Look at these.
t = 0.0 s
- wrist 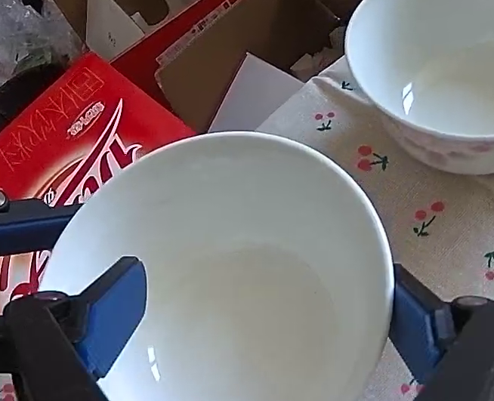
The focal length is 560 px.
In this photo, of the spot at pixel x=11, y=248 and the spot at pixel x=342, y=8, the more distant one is the spot at pixel x=342, y=8.
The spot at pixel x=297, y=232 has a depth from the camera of 16.0 cm.
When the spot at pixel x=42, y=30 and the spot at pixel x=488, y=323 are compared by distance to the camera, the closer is the spot at pixel x=488, y=323.
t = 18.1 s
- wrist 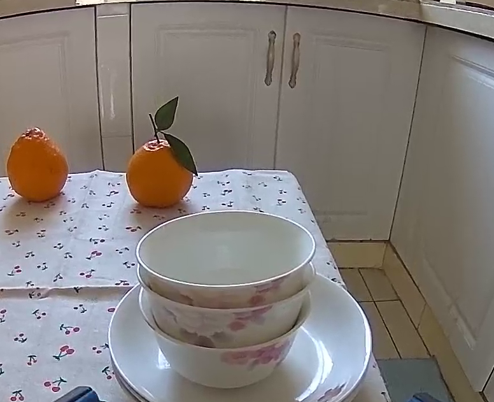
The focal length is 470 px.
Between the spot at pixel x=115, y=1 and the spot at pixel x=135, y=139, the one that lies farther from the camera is the spot at pixel x=135, y=139.
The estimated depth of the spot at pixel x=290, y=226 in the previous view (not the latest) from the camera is 16.1 cm.
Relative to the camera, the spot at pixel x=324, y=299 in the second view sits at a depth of 36.3 cm.
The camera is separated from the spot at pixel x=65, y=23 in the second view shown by 107.7 cm.
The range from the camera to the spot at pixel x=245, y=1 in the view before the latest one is 67.7 cm.
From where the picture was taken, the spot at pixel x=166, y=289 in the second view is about 24.8 cm away.
